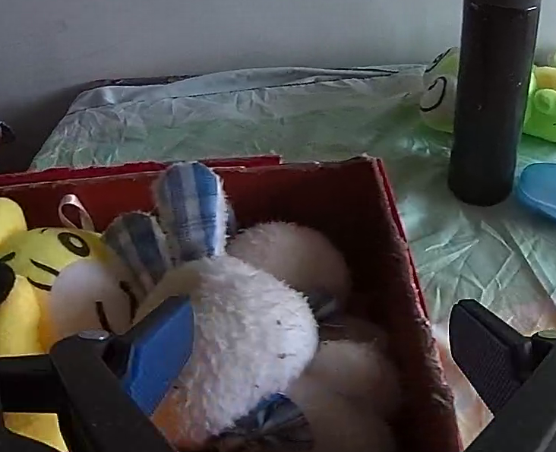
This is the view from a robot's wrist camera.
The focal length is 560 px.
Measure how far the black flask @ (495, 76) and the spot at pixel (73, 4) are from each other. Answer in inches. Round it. 19 inches or so.
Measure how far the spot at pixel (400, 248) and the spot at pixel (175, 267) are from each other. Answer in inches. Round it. 4 inches or so.
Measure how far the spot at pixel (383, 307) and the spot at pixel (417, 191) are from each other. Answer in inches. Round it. 9 inches or so.
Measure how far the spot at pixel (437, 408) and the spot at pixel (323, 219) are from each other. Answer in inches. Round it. 6 inches or so.
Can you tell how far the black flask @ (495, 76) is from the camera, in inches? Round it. Estimated at 15 inches.
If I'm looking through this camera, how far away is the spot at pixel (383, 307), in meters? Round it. That's 0.26 meters.
